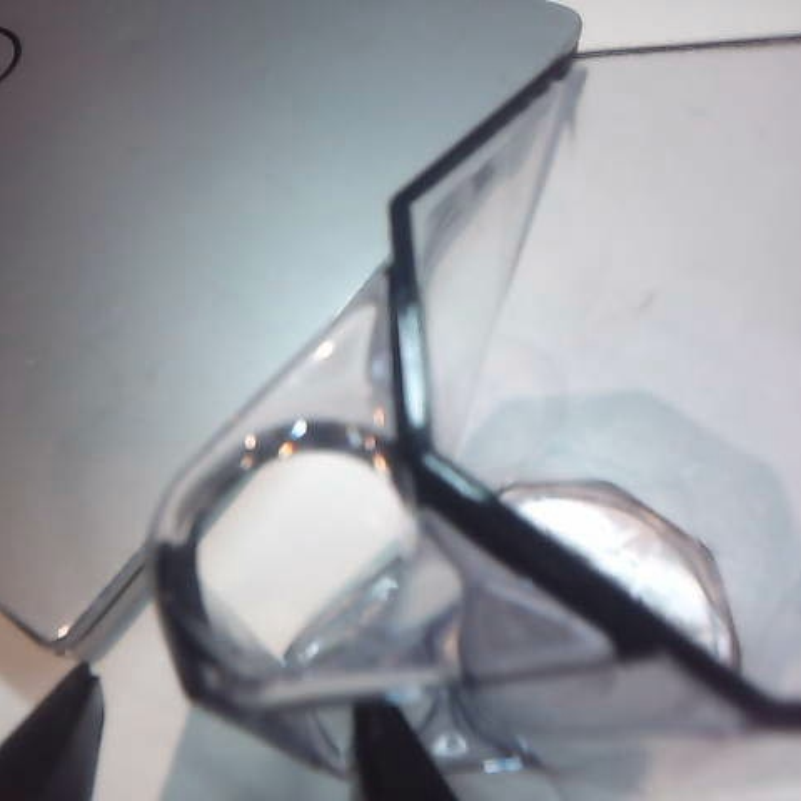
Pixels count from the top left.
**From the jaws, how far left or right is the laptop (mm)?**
The off-center distance of the laptop from the gripper centerline is 58 millimetres to the left.

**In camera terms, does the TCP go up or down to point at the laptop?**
In the camera picture, the jaws need to travel toward the laptop by going up.

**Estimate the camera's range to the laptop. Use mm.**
The laptop lies at roughly 200 millimetres from the camera.

